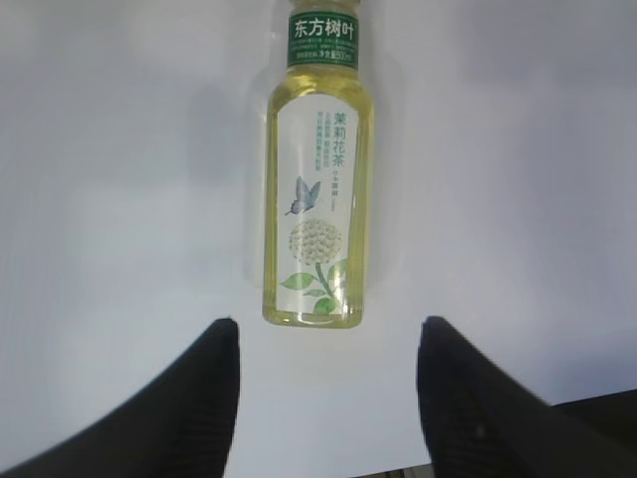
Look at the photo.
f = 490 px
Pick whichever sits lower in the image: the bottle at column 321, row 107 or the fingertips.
the fingertips
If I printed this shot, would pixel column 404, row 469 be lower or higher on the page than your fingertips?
lower
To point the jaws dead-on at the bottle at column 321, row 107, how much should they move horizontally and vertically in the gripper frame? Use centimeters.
left by 0.2 / up by 3.7
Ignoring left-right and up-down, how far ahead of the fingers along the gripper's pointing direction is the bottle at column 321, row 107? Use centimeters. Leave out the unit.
16.1
